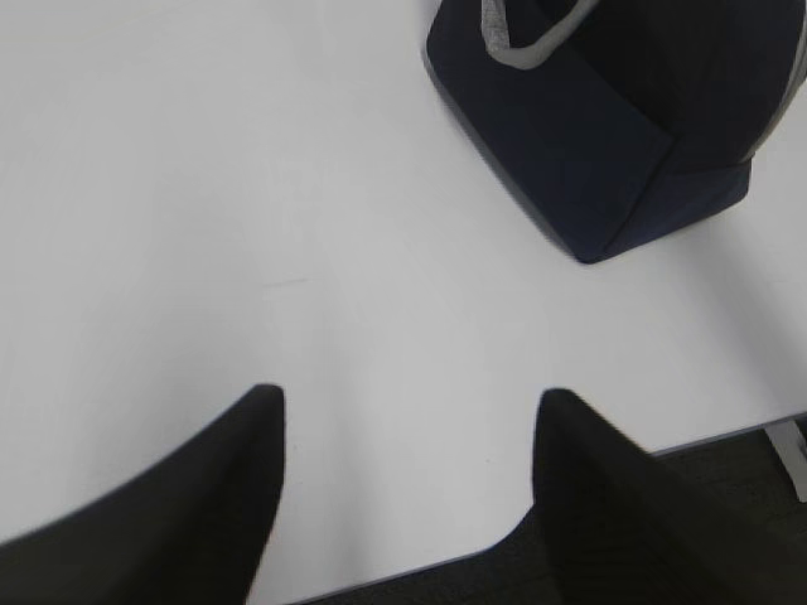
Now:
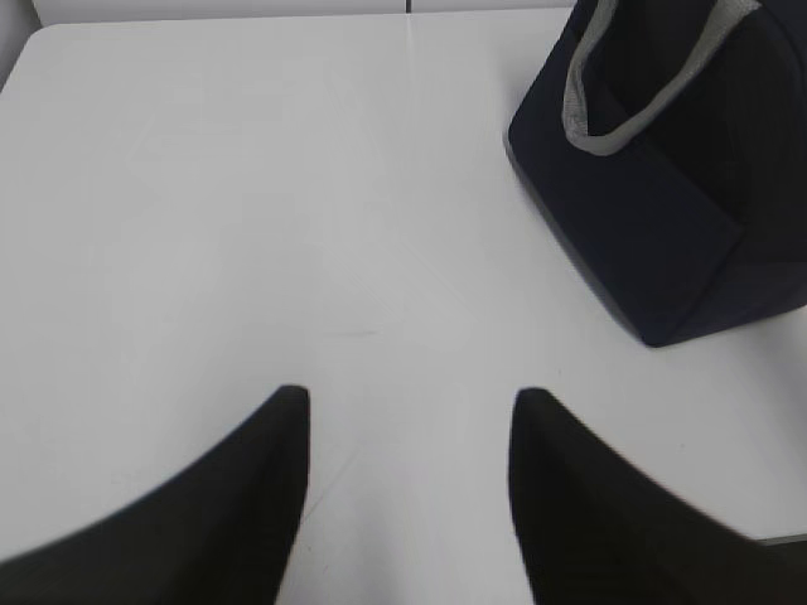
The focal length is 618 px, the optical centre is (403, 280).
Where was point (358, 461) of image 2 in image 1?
[300, 414]
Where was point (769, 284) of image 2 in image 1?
[697, 192]
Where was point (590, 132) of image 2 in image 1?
[512, 44]
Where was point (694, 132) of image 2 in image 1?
[619, 39]
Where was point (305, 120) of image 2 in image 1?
[202, 45]
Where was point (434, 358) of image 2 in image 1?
[369, 299]
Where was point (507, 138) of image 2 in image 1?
[425, 50]
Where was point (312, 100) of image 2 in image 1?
[207, 21]
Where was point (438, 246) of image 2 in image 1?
[362, 178]
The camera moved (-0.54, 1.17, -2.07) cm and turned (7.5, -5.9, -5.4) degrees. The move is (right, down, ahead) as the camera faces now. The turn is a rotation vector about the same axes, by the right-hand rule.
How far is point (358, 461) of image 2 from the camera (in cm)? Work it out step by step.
Match in image 1: (300, 414)
Lens distortion: small
Corrected for the turn = (300, 414) rotated by (-7.5, 5.9, 5.4) degrees = (346, 492)
Shift in y = 492 - 461 = 31 px
Pixels from centre = 492 - 280 = 212 px
Depth = (focal length · move down - pixels from centre · move ahead) / shift = (618 · 1.17 - 212 · (-2.07)) / 31 = (723.06 - (-438.84)) / 31 = 1161.9 / 31 = 37.5 cm
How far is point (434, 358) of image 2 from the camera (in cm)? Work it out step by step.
Match in image 1: (369, 299)
Lens distortion: small
Corrected for the turn = (369, 299) rotated by (-7.5, 5.9, 5.4) degrees = (427, 380)
Shift in y = 380 - 358 = 22 px
Pixels from centre = 380 - 280 = 100 px
Depth = (focal length · move down - pixels from centre · move ahead) / shift = (618 · 1.17 - 100 · (-2.07)) / 22 = (723.06 - (-207)) / 22 = 930.06 / 22 = 42.3 cm
